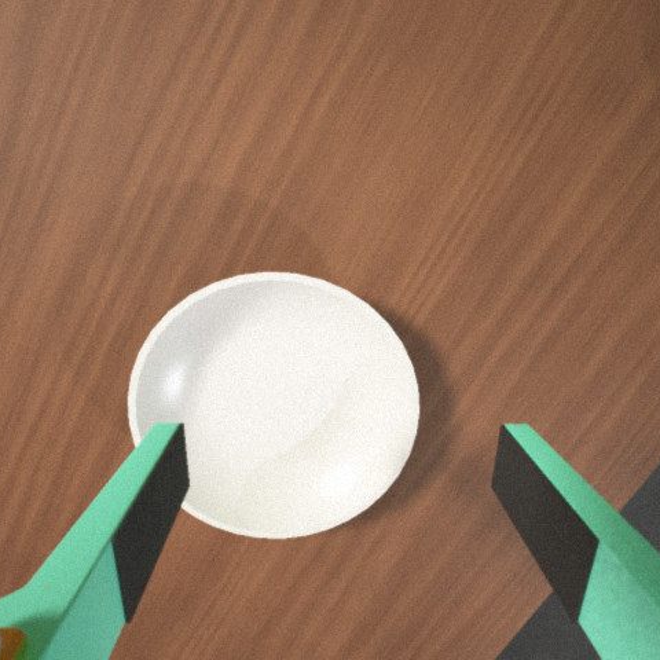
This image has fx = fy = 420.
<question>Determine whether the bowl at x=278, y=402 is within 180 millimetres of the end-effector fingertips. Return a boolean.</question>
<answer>True</answer>
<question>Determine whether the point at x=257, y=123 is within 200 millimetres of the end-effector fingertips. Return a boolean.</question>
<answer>True</answer>
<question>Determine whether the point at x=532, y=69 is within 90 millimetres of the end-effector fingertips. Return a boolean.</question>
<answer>False</answer>
